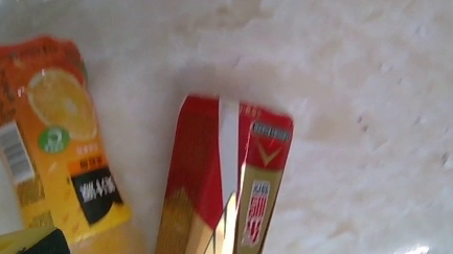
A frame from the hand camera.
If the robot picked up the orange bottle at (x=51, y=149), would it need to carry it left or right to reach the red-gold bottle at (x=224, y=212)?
right
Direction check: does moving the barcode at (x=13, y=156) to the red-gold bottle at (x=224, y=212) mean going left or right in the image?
right
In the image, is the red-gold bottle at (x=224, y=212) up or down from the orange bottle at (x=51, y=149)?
down
